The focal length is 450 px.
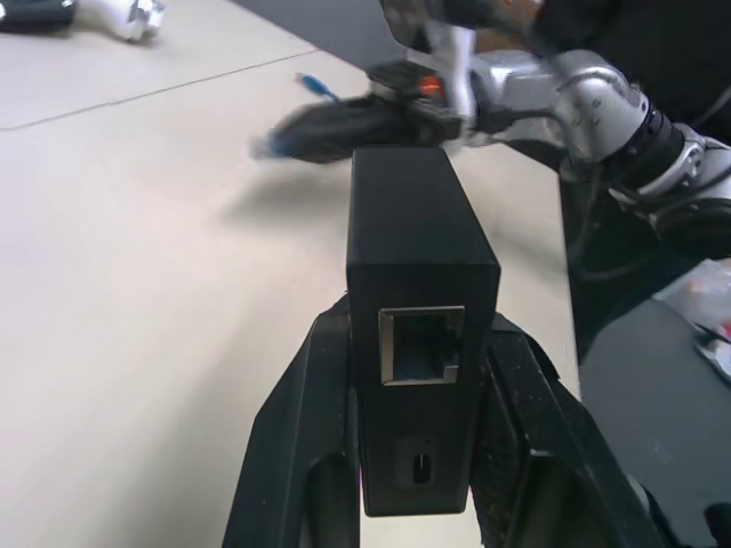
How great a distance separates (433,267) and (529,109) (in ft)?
0.949

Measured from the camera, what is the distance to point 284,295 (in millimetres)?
254

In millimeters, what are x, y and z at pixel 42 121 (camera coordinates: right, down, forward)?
(-212, -102, 293)

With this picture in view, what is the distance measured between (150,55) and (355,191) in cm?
44.9

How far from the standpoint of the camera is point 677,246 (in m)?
0.349

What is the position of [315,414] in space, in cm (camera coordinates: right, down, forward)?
(-0.7, 1.9, 6.2)

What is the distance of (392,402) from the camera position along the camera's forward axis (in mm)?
69

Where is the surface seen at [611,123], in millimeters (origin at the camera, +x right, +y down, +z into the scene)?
(168, -104, 304)

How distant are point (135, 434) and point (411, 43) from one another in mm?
256

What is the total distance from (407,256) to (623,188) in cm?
34.1

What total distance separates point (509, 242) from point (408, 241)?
14.60 inches

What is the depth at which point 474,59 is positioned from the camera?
0.288 meters

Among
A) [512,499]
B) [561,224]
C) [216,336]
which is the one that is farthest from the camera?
[561,224]

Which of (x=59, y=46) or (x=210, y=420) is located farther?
(x=59, y=46)

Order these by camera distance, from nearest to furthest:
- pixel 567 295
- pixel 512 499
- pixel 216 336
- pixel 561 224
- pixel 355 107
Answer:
pixel 512 499, pixel 216 336, pixel 355 107, pixel 567 295, pixel 561 224

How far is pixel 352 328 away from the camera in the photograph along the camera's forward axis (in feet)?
0.211

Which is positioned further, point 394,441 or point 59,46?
point 59,46

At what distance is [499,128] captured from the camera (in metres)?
0.315

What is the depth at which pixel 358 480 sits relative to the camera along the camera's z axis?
6.3 cm

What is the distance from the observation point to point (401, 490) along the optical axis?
0.259ft

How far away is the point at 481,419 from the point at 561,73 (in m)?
0.296

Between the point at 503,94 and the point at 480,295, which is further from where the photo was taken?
the point at 503,94

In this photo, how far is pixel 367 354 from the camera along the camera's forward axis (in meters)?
0.066
